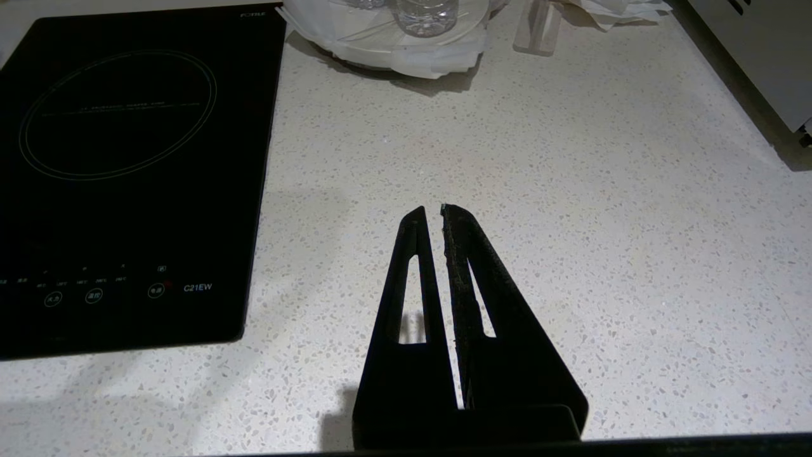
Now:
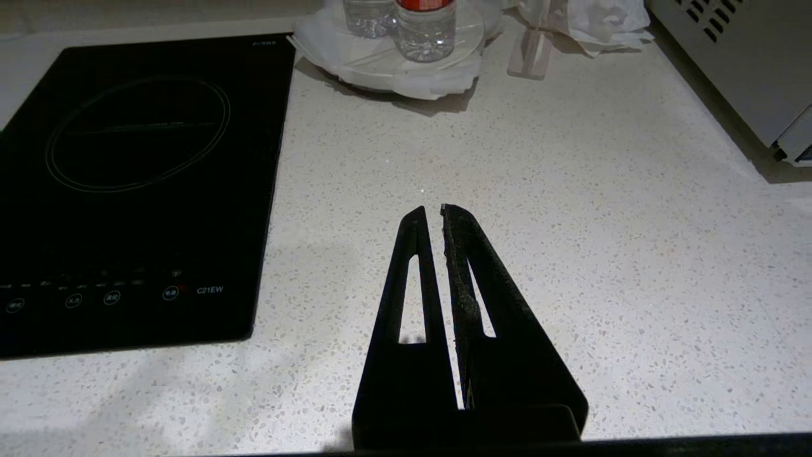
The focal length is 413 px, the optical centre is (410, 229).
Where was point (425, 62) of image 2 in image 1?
[425, 37]
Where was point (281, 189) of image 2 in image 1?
[273, 177]
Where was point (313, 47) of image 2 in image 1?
[305, 19]
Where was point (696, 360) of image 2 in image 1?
[710, 363]
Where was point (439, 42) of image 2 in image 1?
[441, 14]
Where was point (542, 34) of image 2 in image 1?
[551, 5]
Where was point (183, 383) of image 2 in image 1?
[171, 387]
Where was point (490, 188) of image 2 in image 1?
[495, 176]
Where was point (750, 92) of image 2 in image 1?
[777, 71]
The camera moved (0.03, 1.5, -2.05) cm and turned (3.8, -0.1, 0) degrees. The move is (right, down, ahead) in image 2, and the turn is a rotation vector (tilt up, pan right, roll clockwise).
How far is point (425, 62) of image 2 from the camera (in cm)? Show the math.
Same point in image 1: (425, 37)
Lens distortion: small
Without the rotation = (425, 37) rotated by (-3.8, 0.1, 0) degrees = (425, 69)
Parallax in y = 69 - 62 = 7 px, too small to triangulate
Estimated depth: about 44.7 cm
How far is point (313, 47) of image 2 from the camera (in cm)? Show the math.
Same point in image 1: (305, 19)
Lens distortion: small
Without the rotation = (305, 19) rotated by (-3.8, 0.1, 0) degrees = (309, 52)
Parallax in y = 52 - 47 = 5 px, too small to triangulate
Estimated depth: about 44.0 cm
